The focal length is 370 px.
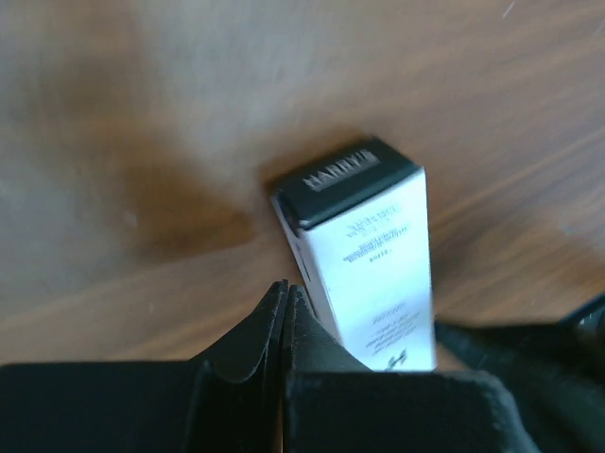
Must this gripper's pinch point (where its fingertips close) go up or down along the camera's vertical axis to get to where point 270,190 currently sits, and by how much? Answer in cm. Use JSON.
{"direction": "up", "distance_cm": 4.2}

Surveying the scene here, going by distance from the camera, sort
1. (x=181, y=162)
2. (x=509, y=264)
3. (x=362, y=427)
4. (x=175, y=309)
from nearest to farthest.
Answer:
(x=362, y=427) < (x=181, y=162) < (x=175, y=309) < (x=509, y=264)

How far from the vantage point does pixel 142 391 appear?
31 millimetres

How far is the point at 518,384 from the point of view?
185 mm

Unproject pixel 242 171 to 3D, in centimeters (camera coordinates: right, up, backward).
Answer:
(-2.7, 2.4, -15.2)

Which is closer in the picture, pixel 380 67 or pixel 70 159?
pixel 70 159

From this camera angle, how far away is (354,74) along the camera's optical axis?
0.153m

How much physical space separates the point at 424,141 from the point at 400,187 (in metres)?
0.054

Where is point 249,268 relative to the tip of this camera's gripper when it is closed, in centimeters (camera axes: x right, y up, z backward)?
(-2.1, 0.5, -3.1)

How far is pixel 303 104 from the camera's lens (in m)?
0.150

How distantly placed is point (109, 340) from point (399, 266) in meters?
0.137

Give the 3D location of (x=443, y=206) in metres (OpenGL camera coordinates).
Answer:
(0.083, 0.014, -0.225)

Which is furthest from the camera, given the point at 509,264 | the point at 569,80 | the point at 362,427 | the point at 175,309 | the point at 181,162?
the point at 509,264

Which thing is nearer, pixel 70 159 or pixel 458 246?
pixel 70 159

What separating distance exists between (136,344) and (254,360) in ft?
0.401

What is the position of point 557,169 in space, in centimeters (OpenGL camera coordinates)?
(18.0, 4.4, -26.4)

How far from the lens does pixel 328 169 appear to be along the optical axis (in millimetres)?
161

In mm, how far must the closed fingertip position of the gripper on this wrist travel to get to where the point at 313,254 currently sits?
18

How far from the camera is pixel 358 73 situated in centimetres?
15.4

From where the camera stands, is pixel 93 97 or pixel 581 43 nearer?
pixel 93 97

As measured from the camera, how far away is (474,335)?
214 mm

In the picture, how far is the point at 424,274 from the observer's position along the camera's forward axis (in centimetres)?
18.8

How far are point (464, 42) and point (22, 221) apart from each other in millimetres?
197

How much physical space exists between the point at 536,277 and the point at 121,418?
388 millimetres

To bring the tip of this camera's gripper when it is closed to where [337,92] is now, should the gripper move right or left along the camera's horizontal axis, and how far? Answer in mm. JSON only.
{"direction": "right", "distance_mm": 20}

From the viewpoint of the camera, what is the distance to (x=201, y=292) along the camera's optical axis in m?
0.173
